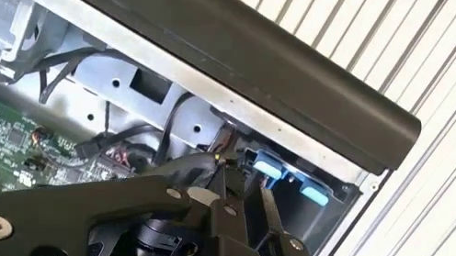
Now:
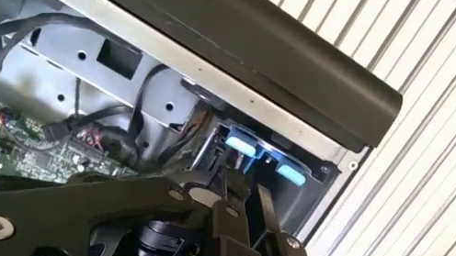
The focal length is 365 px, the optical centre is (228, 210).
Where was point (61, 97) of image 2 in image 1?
[90, 116]
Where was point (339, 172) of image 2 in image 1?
[361, 193]
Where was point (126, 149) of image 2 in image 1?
[151, 164]
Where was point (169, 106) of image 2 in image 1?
[197, 128]
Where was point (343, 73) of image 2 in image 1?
[364, 102]
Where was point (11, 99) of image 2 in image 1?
[46, 121]
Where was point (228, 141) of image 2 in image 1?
[256, 165]
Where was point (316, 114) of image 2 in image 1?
[339, 140]
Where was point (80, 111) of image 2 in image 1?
[109, 130]
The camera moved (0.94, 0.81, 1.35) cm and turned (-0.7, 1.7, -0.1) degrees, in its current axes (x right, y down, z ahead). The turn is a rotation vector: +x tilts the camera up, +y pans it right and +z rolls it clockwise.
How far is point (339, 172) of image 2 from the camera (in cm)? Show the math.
In image 1: (361, 193)
Lens distortion: small
With the camera's turn undone = (361, 193) rotated by (0.7, -1.7, 0.1) degrees = (349, 189)
Shift in y = 189 − 172 = 17 px
Pixels from centre = 189 − 210 = -21 px
Depth = (focal length × move down − pixels from centre × move ahead) / shift = (365 × 0.81 − (-21) × 1.35) / 17 = (295.65 − (-28.35)) / 17 = 324 / 17 = 19.1 cm
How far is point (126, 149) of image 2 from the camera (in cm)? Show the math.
In image 1: (151, 164)
Lens distortion: small
With the camera's turn undone = (151, 164) rotated by (0.7, -1.7, 0.1) degrees = (140, 159)
Shift in x = 140 − 126 = 14 px
Pixels from centre = 140 − 228 = -88 px
Depth = (focal length × move right − pixels from centre × move ahead) / shift = (365 × 0.94 − (-88) × 1.35) / 14 = (343.1 − (-118.8)) / 14 = 461.9 / 14 = 33.0 cm
